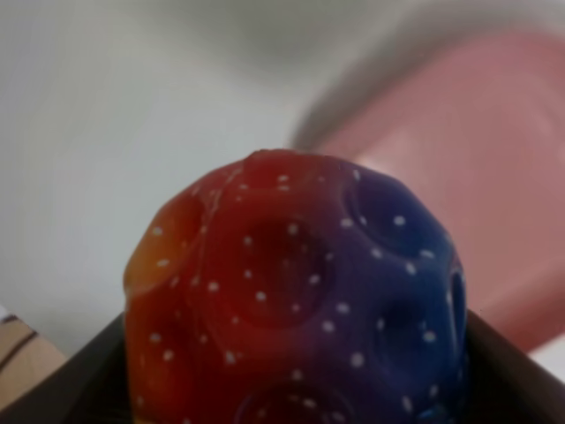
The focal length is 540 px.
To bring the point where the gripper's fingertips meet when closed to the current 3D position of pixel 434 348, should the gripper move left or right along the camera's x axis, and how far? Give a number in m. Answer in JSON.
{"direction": "right", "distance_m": 0.021}

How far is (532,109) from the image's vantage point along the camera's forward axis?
19.3cm

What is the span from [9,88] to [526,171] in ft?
0.648

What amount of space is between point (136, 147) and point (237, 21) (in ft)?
0.207

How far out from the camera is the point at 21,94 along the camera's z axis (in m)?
0.206

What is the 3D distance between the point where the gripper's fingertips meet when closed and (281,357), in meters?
0.043

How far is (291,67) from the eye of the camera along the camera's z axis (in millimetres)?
194

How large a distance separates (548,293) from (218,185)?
186 mm

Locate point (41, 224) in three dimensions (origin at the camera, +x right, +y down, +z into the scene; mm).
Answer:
(-104, 5, 232)

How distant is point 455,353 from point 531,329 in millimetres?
168

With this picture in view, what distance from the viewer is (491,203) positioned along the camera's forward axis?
21.1 centimetres

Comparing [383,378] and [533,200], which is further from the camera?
[533,200]

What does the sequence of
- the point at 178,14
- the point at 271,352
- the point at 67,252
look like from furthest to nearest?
the point at 67,252
the point at 178,14
the point at 271,352

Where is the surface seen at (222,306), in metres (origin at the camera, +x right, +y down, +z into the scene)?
(-0.009, 0.014, 0.081)

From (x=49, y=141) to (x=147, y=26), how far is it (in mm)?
62

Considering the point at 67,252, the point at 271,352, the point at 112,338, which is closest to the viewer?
the point at 271,352

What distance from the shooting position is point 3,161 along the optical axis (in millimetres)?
220

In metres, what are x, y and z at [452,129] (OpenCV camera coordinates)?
(0.062, -0.031, 0.198)

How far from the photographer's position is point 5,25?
195 mm

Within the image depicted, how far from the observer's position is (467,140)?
200 millimetres

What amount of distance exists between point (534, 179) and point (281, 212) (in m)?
0.153

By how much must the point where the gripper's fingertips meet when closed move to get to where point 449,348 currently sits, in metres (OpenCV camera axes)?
(0.024, -0.008, -0.032)

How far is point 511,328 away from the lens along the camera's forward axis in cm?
23.7

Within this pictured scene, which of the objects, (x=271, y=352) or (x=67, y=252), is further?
(x=67, y=252)

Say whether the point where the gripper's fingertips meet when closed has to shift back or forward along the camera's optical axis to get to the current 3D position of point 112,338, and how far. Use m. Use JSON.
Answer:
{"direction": "back", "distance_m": 0.021}

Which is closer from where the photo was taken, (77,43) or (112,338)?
(112,338)

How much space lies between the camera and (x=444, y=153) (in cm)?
20.3
